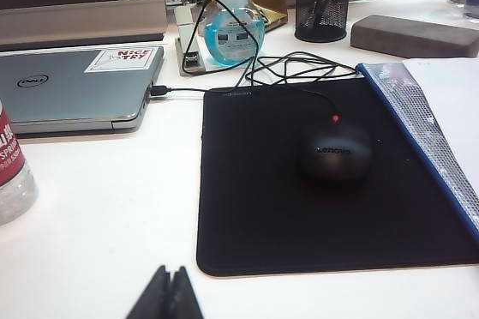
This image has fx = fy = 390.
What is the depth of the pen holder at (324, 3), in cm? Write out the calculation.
Real size ≈ 7.8 cm
Edges: (296, 4), (347, 5)
Size in pixels = √((347 − 296)² + (5 − 4)²) = 51 px
Distance from the camera = focal length × real size ÷ size in pixels = 390 × 7.8 ÷ 51 = 59.6 cm
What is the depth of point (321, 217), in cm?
29.7
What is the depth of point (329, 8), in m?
0.598
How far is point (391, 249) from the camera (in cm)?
26.6
